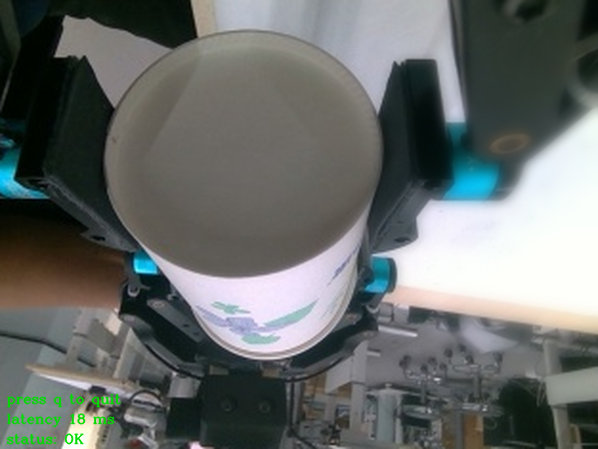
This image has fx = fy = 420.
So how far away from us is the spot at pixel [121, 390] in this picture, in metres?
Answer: 2.631 metres
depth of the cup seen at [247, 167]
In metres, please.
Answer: 0.078 metres
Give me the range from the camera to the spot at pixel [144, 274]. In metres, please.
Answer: 0.170 metres
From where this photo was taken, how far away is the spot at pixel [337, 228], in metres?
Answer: 0.075 metres
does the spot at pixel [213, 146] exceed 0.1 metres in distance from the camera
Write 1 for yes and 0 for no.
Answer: 0
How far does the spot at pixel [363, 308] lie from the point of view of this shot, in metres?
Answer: 0.195 metres
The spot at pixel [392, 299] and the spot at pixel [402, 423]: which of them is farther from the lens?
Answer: The spot at pixel [402, 423]
